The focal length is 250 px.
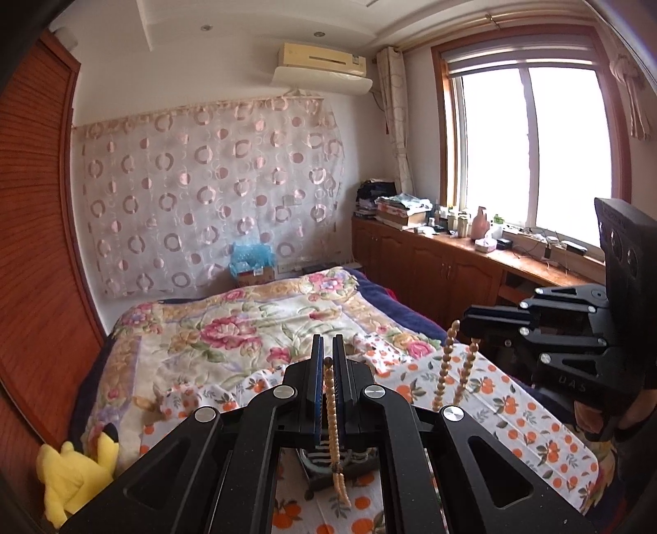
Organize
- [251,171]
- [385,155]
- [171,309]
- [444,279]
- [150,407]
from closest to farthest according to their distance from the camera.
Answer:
[150,407] < [171,309] < [444,279] < [251,171] < [385,155]

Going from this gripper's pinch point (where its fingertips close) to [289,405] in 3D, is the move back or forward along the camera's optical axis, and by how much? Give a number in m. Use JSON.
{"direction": "back", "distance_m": 0.055}

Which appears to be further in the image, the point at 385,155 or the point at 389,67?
the point at 385,155

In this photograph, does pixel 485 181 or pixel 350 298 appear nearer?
pixel 350 298

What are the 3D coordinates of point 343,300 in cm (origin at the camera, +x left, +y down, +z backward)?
(-7.9, 10.8, -132.0)

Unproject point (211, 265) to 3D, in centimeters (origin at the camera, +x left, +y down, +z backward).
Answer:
(95.5, -11.9, -190.6)

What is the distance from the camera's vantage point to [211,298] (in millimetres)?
1318

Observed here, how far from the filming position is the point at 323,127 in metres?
1.897

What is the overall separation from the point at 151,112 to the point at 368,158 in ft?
6.441

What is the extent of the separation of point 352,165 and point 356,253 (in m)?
0.836

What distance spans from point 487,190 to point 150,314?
2.371 m

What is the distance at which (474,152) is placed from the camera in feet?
5.160

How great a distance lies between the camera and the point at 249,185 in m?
1.842

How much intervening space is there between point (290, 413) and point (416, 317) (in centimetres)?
114.1

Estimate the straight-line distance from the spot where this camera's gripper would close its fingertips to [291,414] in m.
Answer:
0.059

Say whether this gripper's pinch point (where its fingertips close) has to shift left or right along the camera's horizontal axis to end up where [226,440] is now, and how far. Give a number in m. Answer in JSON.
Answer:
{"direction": "left", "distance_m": 0.032}

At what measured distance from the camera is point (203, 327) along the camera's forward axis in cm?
108.7

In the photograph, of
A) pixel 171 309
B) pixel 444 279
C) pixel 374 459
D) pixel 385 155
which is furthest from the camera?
pixel 385 155

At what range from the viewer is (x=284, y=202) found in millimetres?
2008

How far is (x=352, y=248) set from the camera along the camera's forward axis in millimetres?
2438

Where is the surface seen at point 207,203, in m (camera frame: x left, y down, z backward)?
(0.932, -0.591, -1.730)

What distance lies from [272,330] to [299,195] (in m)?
1.336

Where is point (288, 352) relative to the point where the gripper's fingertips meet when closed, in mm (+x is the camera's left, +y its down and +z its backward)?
(152, 240, -802)

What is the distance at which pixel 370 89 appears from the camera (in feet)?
6.325

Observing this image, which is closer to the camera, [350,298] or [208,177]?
[350,298]

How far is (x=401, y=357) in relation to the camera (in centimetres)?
87.7

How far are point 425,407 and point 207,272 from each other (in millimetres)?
1944
